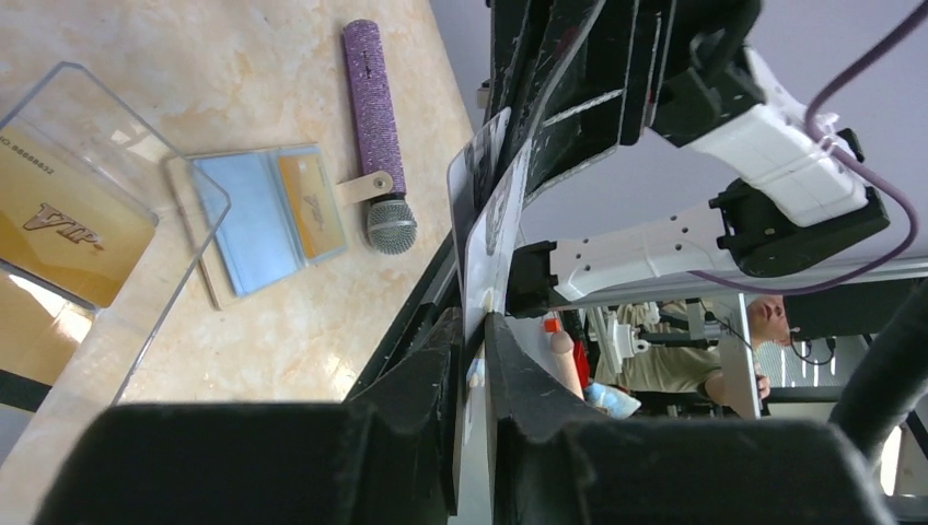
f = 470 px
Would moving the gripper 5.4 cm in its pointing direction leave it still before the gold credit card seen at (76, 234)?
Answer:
Yes
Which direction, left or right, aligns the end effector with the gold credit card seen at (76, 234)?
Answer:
Left
